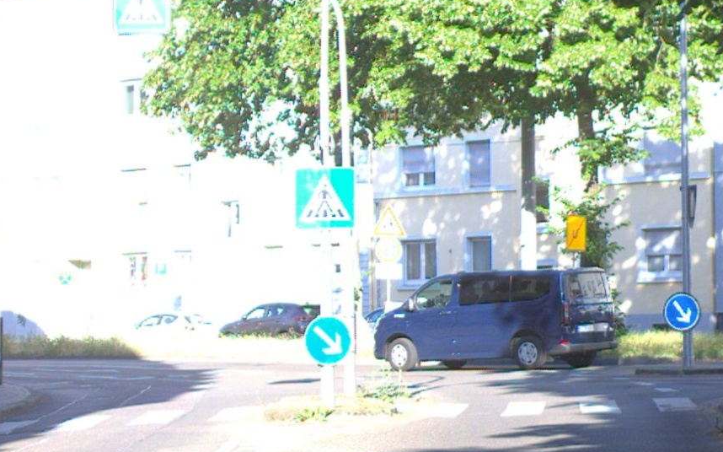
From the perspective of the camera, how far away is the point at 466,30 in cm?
5962

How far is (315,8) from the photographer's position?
221 feet

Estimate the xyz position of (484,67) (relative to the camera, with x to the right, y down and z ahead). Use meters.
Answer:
(2.54, -3.24, 59.90)

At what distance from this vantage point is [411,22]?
210ft

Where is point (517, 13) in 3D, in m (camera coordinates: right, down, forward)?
(3.21, -4.34, 59.48)

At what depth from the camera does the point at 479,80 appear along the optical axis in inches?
2493

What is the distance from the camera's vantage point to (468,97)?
72.5m

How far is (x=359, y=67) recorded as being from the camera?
65.1m

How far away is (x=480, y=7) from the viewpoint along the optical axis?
59725 mm

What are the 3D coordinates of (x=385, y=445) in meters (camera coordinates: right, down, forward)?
(0.23, 2.12, 27.94)

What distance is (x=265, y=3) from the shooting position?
68501 millimetres

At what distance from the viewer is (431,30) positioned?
62502 millimetres
